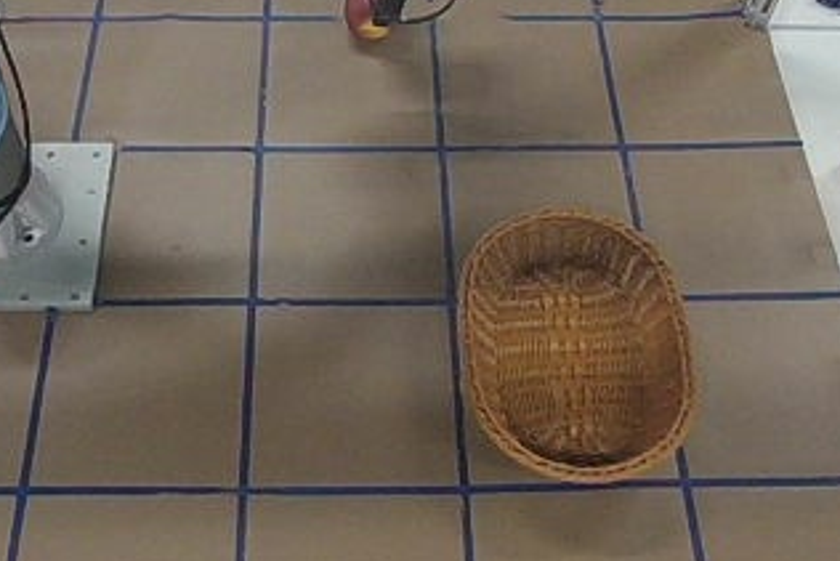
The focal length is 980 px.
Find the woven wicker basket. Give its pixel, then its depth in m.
(578, 346), 1.127 m
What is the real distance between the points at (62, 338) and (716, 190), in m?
0.838
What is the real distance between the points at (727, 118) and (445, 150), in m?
0.382
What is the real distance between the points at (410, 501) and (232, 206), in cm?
45.3
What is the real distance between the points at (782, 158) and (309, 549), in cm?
80.3
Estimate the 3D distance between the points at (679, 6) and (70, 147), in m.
0.887
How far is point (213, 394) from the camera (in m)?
1.118
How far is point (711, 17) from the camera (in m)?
1.407
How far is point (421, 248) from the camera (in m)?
1.218
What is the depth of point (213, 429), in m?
1.096
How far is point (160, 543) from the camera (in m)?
1.032
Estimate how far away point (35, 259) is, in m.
1.193
